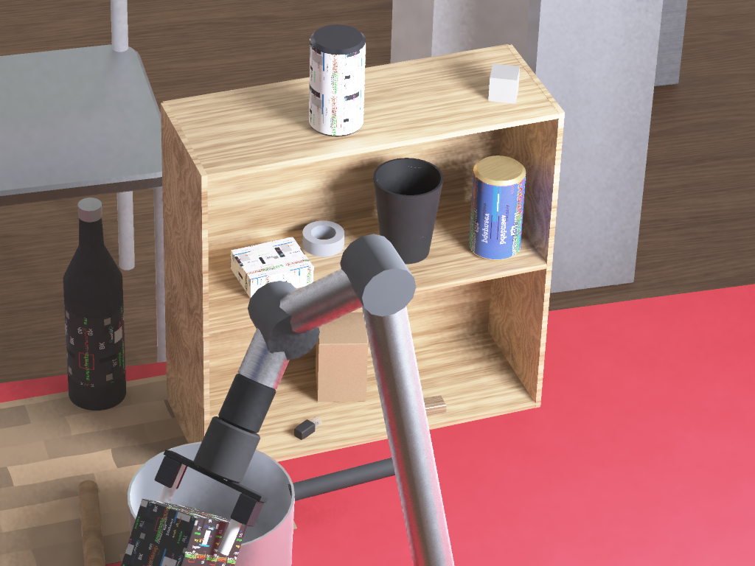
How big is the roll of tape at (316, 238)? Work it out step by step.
True size ~ 5.2 cm
Opposite edges: (302, 238), (343, 238)
Apparent size = 343 - 302 = 41 px
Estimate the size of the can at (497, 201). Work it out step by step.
True size ~ 13.5 cm
Opposite edges: (494, 260), (500, 155)
Apparent size = sqrt((500 - 494)**2 + (260 - 155)**2) = 105 px
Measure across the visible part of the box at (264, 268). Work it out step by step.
True size ~ 9.2 cm
Opposite edges: (235, 275), (307, 259)
Apparent size = sqrt((307 - 235)**2 + (275 - 259)**2) = 74 px
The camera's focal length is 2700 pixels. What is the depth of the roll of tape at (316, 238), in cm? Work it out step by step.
Distance = focal length * true size / apparent size = 2700 * 5.2 / 41 = 342.4 cm
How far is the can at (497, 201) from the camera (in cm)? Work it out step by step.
Distance = focal length * true size / apparent size = 2700 * 13.5 / 105 = 347.1 cm
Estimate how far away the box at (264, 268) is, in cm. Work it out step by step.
Distance = focal length * true size / apparent size = 2700 * 9.2 / 74 = 335.7 cm
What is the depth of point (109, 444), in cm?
347.9
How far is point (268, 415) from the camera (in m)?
3.526
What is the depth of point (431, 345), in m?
3.659
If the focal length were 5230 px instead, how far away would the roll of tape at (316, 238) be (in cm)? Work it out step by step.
Distance = focal length * true size / apparent size = 5230 * 5.2 / 41 = 663.3 cm
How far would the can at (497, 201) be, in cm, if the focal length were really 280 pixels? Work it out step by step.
Distance = focal length * true size / apparent size = 280 * 13.5 / 105 = 36.0 cm
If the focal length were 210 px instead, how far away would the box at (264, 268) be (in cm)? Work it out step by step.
Distance = focal length * true size / apparent size = 210 * 9.2 / 74 = 26.1 cm
